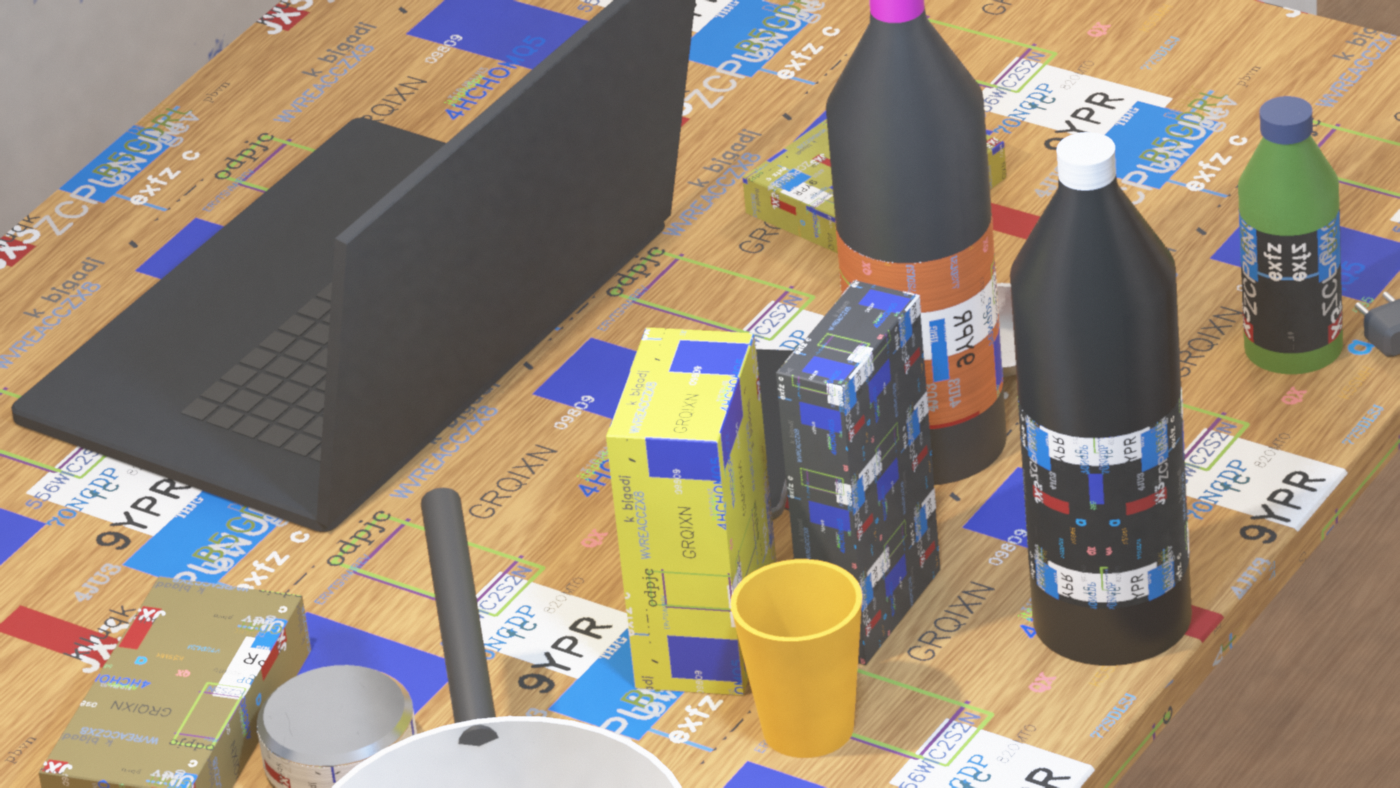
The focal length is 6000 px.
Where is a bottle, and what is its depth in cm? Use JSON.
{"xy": [1290, 245], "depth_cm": 342.7}
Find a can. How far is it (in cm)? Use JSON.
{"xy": [331, 724], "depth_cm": 323.8}
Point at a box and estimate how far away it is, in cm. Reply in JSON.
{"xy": [863, 453], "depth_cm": 322.8}
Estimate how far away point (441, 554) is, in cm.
318.5
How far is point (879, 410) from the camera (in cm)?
323.5
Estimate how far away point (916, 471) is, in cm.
329.8
